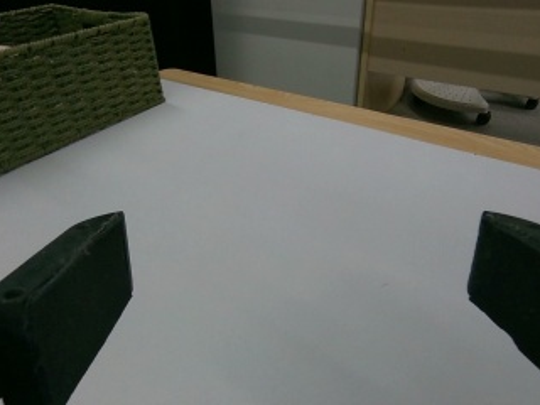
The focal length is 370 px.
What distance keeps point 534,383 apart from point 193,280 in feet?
0.71

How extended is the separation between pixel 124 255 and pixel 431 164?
35.9 centimetres

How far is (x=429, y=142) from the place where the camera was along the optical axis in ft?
1.49

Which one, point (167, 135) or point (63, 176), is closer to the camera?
point (63, 176)

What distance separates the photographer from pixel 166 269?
0.922 feet

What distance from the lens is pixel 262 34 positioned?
1.60 metres

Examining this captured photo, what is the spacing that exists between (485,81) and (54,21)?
51.15 inches

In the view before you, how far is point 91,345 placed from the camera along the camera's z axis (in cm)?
7.5

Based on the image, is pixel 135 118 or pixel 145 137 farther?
pixel 135 118

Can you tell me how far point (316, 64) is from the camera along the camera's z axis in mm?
1549

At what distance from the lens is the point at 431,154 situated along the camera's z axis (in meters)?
0.40

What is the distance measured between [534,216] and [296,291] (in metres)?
0.21

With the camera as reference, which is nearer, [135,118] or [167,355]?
[167,355]

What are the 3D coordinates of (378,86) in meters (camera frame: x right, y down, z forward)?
(0.489, -0.520, 1.652)

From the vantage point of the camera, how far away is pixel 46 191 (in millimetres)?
375

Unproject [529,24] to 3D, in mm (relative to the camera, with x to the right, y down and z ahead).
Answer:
(793, -545, 1123)

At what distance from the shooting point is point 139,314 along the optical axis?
9.78 inches
